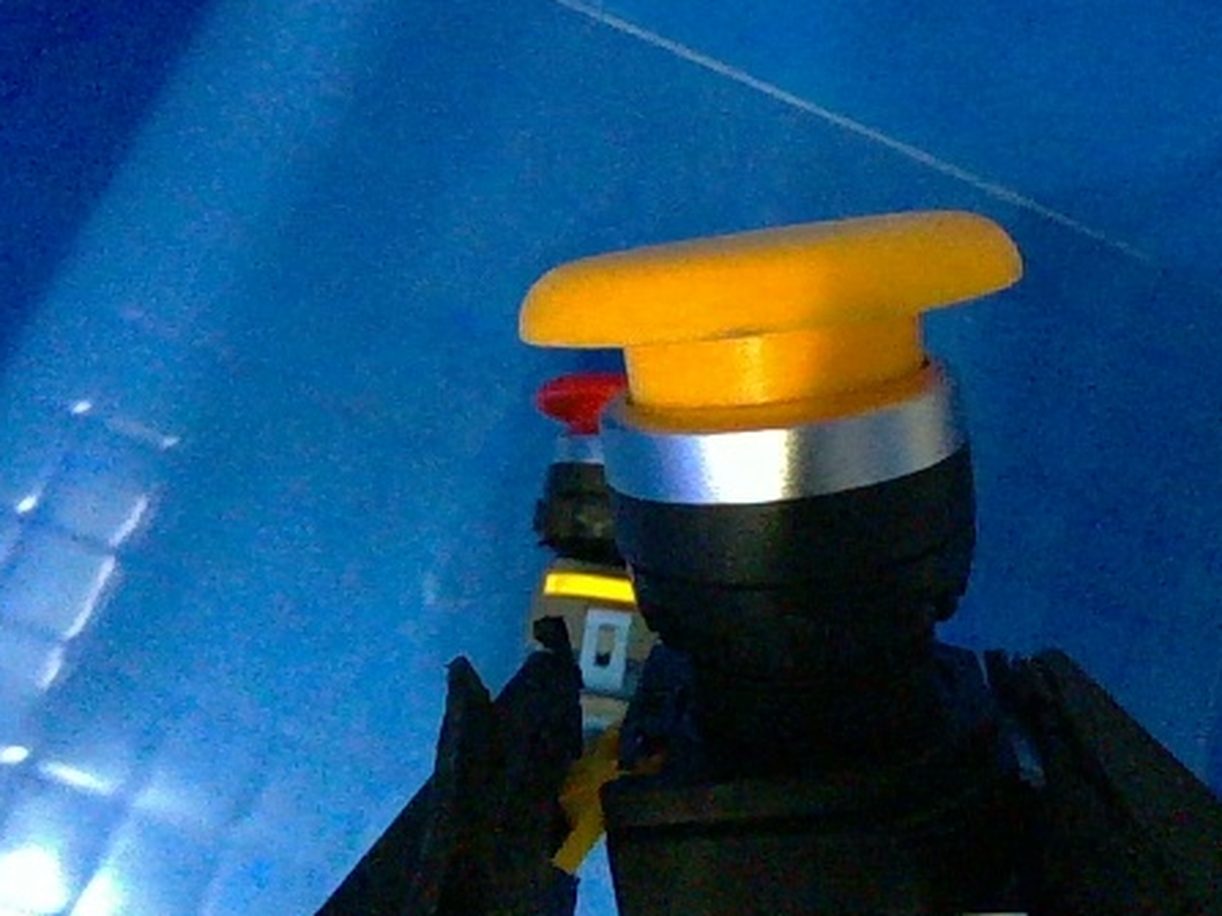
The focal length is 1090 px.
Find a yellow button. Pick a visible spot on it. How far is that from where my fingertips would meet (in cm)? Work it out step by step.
Where the fingertips would meet: pixel (800, 689), depth ~ 10.0 cm
Yellow button: pixel (777, 315), depth ~ 7.5 cm
Ahead = object depth - fingertip depth = 7.5 - 10.0 = -2.5 cm
Right of the fingertips ~ -0.3 cm
Down from the fingertips ~ -3.1 cm
Total distance = sqrt(ahead**2 + right**2 + down**2) = sqrt((-2.5)**2 + (-0.3)**2 + (-3.1)**2) = 4.0 cm
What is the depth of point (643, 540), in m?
0.086
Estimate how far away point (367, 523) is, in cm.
23.6
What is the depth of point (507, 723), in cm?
8.1
